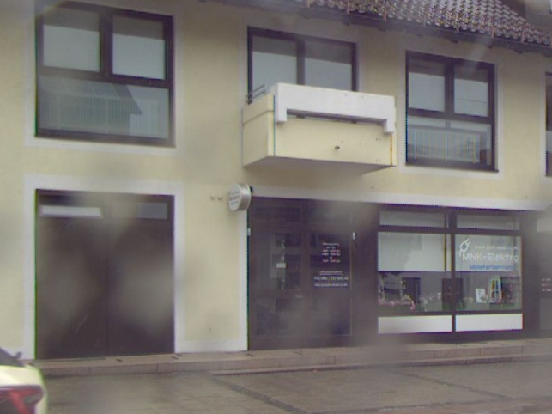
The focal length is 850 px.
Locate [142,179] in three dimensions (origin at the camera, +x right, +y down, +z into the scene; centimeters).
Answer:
(-216, -43, 1455)

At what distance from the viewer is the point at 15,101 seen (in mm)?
13930

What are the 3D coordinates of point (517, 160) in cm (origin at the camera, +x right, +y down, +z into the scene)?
(510, -96, 1750)

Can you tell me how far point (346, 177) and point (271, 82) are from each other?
278cm

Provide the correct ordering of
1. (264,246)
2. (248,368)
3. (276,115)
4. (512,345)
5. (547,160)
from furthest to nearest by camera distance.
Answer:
(264,246), (547,160), (512,345), (276,115), (248,368)

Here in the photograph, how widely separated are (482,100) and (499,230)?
104 inches

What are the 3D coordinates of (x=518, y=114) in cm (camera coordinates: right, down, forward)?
(517, -189, 1762)

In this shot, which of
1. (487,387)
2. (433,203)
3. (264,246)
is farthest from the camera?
(264,246)

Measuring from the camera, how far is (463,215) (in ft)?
56.6

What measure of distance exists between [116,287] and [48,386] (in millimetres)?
9790

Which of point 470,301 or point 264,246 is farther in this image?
point 264,246

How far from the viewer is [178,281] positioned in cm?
1463

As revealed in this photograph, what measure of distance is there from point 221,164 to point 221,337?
114 inches

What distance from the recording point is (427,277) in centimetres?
2045

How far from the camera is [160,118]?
14.8 m

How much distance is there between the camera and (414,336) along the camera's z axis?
1613cm

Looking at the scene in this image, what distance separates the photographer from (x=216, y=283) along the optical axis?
14891 millimetres

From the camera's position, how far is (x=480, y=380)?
11.9m

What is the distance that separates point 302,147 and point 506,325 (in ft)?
20.2

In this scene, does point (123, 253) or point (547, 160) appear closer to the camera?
point (123, 253)

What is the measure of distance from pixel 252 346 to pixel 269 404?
185 inches

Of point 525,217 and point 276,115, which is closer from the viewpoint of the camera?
point 276,115

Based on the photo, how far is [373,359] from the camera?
14.1 m
